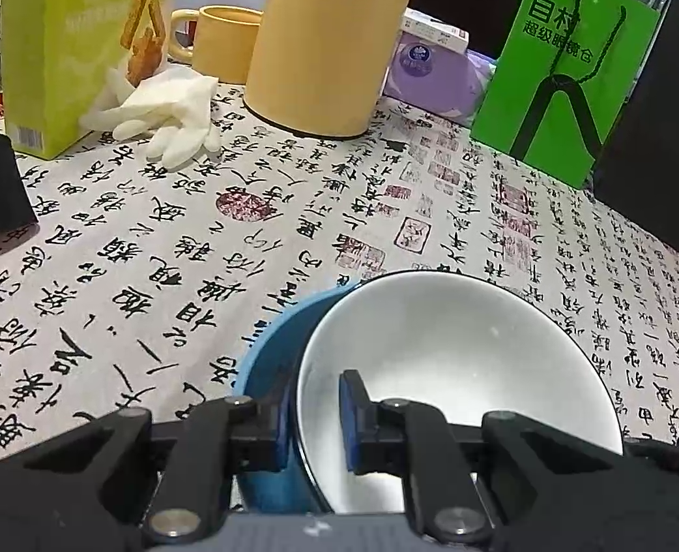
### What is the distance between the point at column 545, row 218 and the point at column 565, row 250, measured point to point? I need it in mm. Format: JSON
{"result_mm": 55}

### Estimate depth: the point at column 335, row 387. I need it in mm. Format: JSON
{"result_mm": 158}

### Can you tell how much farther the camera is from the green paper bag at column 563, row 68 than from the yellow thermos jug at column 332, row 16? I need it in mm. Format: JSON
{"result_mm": 139}

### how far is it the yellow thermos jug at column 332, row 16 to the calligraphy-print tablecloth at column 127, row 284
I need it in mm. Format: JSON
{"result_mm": 306}

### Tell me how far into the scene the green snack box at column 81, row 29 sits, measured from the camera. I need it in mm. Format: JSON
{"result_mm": 303}

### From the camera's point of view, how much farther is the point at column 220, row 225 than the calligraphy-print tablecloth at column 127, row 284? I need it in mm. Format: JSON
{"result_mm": 67}

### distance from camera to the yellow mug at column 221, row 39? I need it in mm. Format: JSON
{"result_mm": 517}

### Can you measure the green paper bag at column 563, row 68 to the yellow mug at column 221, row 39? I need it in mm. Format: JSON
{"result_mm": 434}

